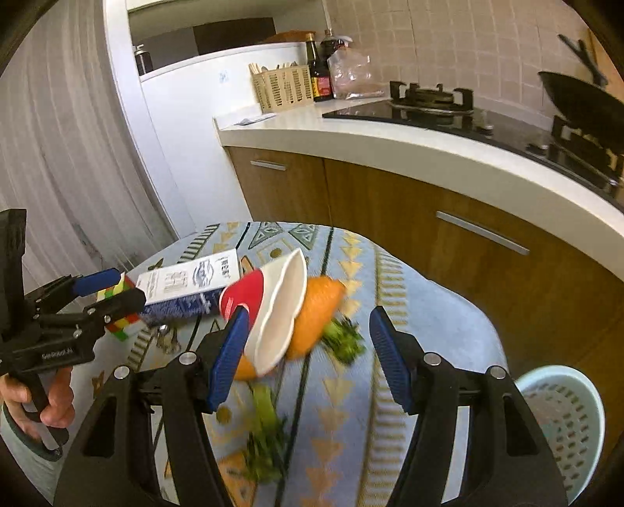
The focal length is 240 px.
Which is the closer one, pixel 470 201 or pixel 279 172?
pixel 470 201

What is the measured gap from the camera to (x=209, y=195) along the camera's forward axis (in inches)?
26.70

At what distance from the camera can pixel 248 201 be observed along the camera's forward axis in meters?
0.77

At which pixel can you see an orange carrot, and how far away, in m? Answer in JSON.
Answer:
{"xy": [316, 316], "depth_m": 0.186}

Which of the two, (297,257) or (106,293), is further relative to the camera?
(106,293)

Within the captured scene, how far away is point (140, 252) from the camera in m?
0.85

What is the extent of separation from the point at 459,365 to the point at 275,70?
2.559 feet

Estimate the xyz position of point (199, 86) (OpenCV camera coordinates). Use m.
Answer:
(-0.314, -0.468, 0.498)

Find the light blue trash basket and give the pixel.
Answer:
(562, 421)

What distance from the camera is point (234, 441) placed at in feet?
0.49

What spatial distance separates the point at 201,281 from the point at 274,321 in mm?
110

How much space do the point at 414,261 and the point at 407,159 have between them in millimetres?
186

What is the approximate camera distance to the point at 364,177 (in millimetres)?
373

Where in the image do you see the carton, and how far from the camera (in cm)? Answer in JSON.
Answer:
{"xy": [187, 285], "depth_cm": 22.4}

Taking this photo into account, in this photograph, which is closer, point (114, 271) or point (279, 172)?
point (114, 271)

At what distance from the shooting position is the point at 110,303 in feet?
0.41

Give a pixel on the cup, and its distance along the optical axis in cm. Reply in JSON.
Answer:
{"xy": [273, 304], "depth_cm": 16.4}

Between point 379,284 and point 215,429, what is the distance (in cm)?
21.6

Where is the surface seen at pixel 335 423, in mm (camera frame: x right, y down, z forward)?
(18, 132, 153)

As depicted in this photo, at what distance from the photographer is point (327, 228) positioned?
1.108 ft

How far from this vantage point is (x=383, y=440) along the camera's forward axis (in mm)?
137
